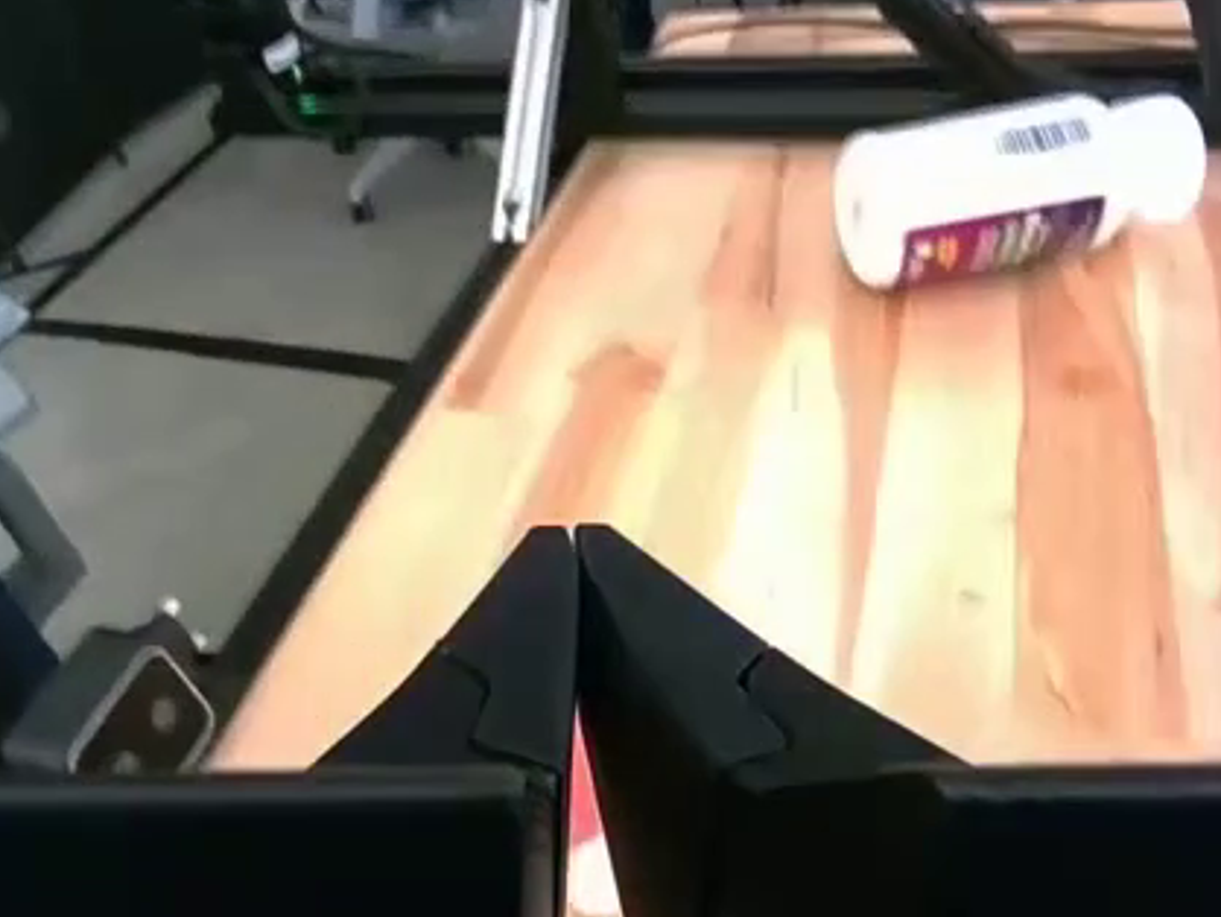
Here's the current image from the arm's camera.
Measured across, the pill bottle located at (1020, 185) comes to 6 centimeters.
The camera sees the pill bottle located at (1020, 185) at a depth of 37 centimeters.
